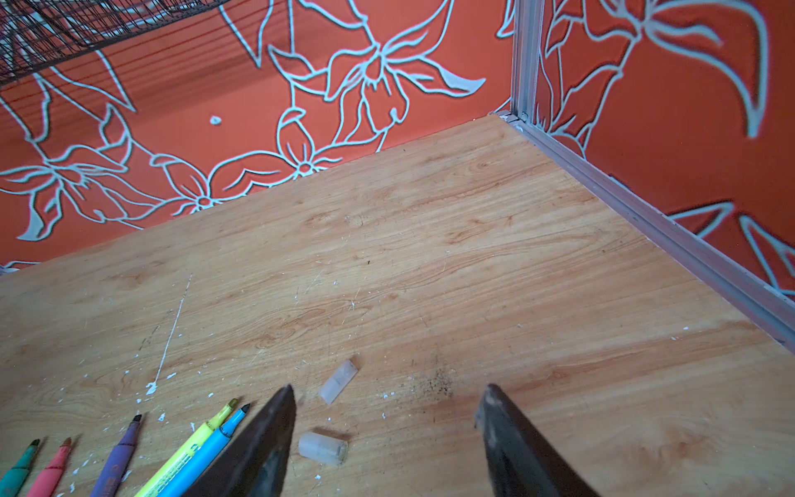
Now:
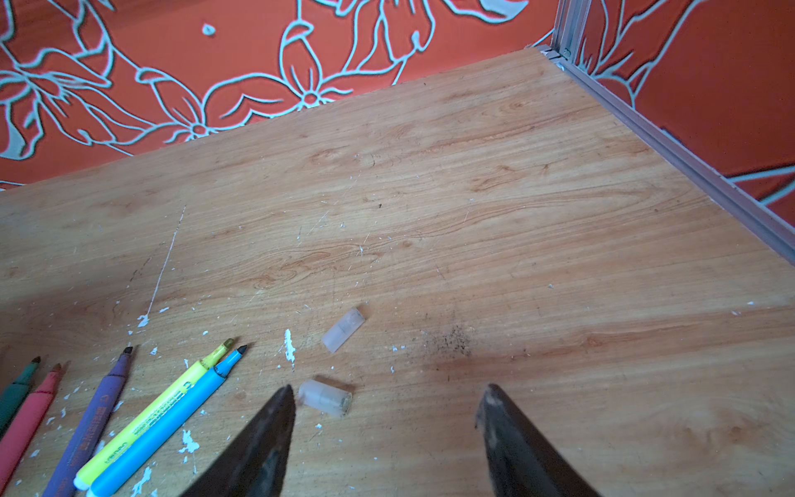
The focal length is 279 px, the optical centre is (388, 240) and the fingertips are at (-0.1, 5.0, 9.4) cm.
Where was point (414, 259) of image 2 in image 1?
[400, 310]
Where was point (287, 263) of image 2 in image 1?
[286, 321]
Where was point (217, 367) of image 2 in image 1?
[222, 427]
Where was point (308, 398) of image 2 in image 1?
[308, 449]
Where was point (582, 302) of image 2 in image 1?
[547, 338]
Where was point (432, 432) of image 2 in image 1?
[421, 472]
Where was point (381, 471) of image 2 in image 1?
out of view
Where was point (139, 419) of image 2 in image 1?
[147, 487]
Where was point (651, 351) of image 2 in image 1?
[607, 378]
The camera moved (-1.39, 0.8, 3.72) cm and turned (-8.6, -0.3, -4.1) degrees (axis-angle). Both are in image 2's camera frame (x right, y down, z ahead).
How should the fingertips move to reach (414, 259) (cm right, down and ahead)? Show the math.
Same point in image 1: (400, 310)
Lens distortion: small
With the camera's turn undone = (400, 310) rotated by (8.6, 0.3, 4.1) degrees = (398, 268)
Parallax in x = 398 - 414 = -16 px
Pixels from centre = 398 - 388 = 10 px
Depth = (focal length * move right - pixels from centre * move ahead) / parallax = (279 * (-1.39) - 10 * 3.72) / (-16) = (-387.81 - 37.2) / (-16) = -425.01 / (-16) = 26.6 cm
Right of the camera = (x - centre x) * depth / focal length = (414 - 388) * 26.6 / 279 = 2.5 cm
Down from the camera = (y - centre y) * depth / focal length = (259 - 240) * 26.6 / 279 = 1.8 cm
From the fingertips = (right, down, depth) - fingertips = (2.5, 1.8, 26.6) - (-0.1, 5.0, 9.4) = (2.6, -3.2, 17.2) cm
Would closing now pinch that exact spot? no
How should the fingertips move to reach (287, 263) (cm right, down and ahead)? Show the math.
Same point in image 1: (286, 321)
Lens distortion: small
With the camera's turn undone = (286, 321) rotated by (8.6, 0.3, 4.1) degrees = (287, 270)
Parallax in y = 270 - 263 = 7 px, too small to triangulate
Depth ≈ 29.3 cm
Right of the camera ≈ -10.6 cm
Down from the camera ≈ 2.2 cm
From the fingertips = (right, down, depth) - fingertips = (-10.6, 2.2, 29.3) - (-0.1, 5.0, 9.4) = (-10.5, -2.8, 19.9) cm
Would closing now pinch that exact spot? no
